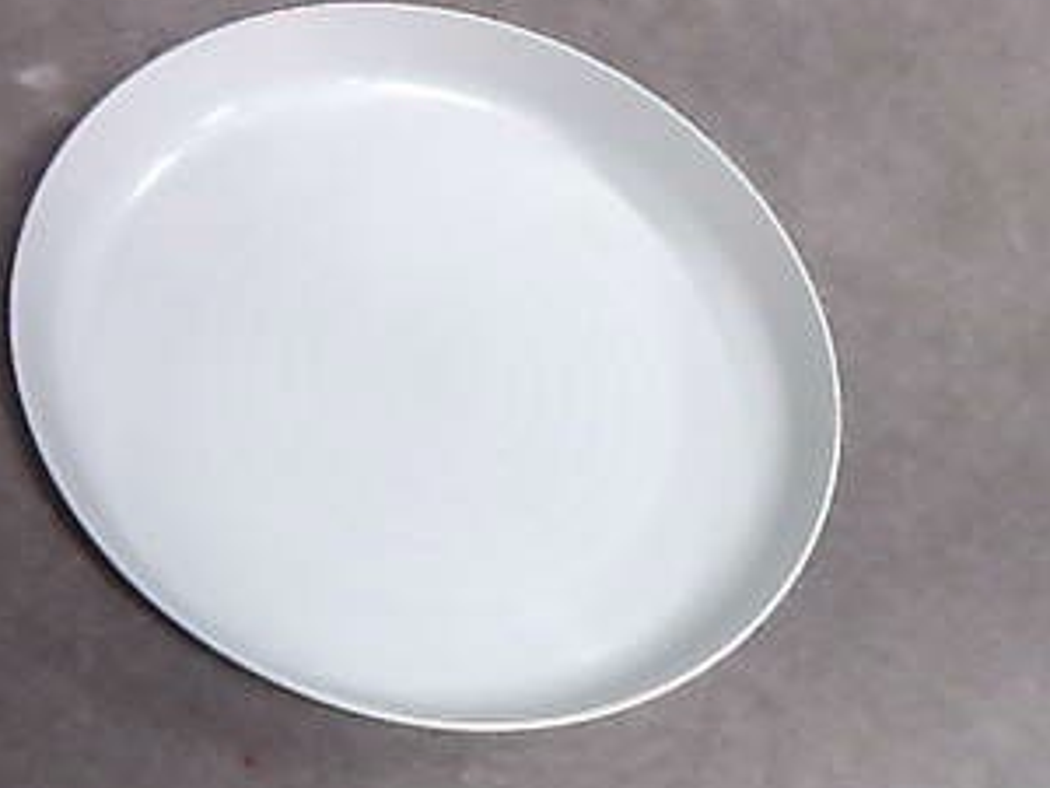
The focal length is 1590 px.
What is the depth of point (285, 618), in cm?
33.6
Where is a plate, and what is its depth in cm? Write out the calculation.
Pixel: (425, 355)
Edge pixels: (12, 367), (834, 367)
Size in the image = 834 - 12 = 822 px
True size ~ 18.8 cm
Distance = focal length * true size / size in the image = 1590 * 18.8 / 822 = 36.4 cm
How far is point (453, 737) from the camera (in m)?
0.34
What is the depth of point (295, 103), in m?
0.38
